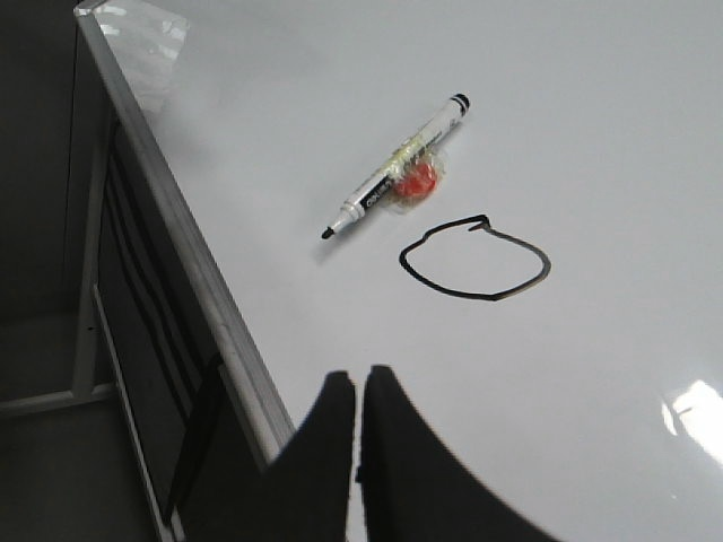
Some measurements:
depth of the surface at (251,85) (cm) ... 48.3
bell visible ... no
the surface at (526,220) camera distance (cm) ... 33.3
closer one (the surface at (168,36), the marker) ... marker
